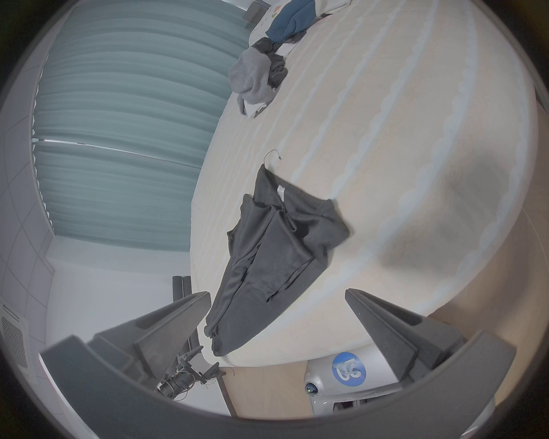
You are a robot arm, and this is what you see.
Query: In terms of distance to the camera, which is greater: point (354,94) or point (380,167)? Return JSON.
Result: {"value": "point (354,94)"}
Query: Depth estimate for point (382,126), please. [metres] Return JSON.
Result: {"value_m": 0.123}
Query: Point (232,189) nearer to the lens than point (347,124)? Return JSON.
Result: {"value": false}
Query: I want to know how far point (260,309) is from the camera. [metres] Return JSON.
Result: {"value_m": 0.234}
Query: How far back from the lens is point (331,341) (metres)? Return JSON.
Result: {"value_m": 0.140}
